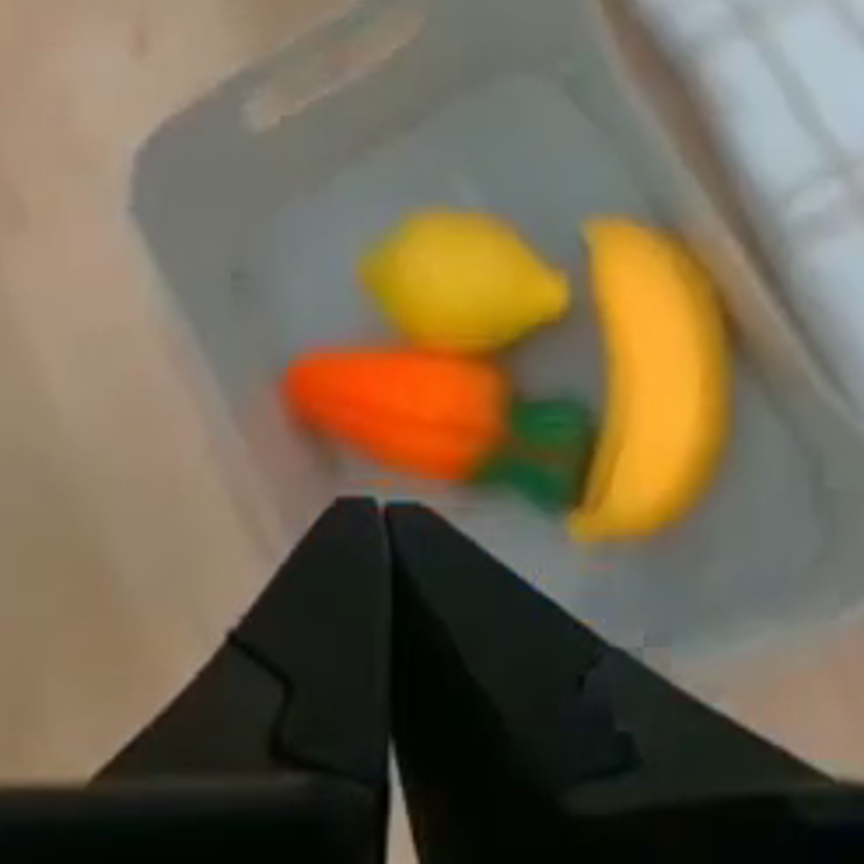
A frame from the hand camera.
In the photo, the banana appears, relative to the small round yellow fruit @ column 466, row 278, more to the right.
In the frame, the carrot relative to the banana is on the left.
